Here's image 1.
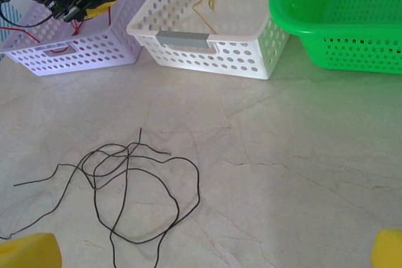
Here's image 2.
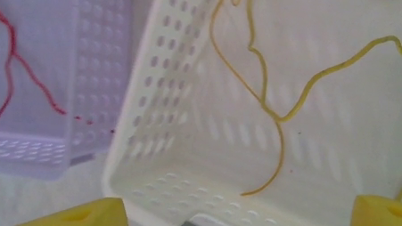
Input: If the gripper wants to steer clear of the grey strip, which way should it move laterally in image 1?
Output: right
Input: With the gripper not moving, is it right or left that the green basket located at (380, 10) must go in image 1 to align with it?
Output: left
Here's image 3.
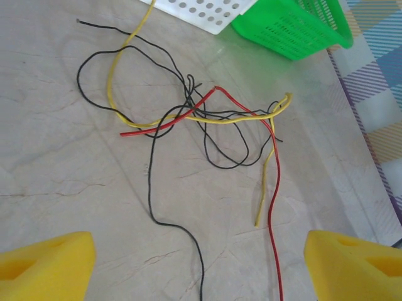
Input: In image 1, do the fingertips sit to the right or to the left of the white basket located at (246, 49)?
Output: left
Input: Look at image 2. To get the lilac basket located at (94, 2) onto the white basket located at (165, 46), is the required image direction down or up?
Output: down
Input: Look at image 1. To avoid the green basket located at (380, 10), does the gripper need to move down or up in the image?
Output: down
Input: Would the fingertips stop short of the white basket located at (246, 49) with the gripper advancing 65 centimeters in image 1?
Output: no
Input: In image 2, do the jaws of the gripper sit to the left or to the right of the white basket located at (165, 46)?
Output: right
